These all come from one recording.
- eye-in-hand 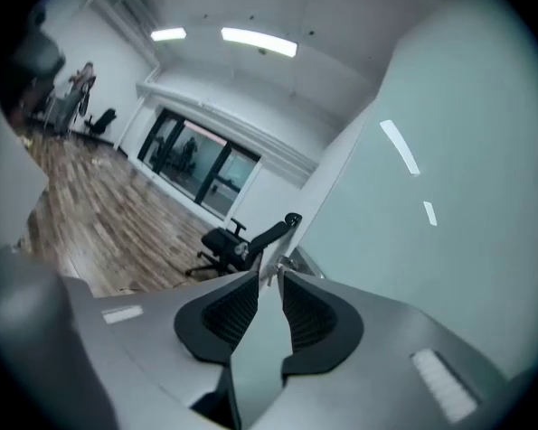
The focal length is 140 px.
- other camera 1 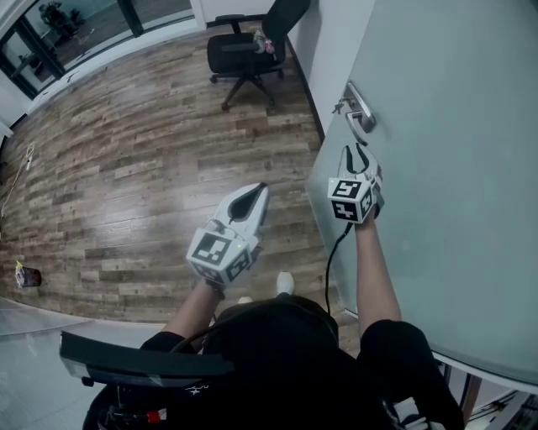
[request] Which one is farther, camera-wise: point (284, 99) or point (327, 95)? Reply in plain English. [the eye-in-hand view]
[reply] My answer is point (284, 99).
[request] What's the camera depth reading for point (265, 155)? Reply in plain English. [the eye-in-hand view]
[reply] Approximately 2.36 m.
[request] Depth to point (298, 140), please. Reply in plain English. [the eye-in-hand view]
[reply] Point (298, 140) sits about 2.14 m away.
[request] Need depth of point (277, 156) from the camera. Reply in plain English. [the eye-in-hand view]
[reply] 2.30 m.
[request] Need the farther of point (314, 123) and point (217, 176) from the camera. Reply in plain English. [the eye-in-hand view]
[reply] Farther: point (217, 176)
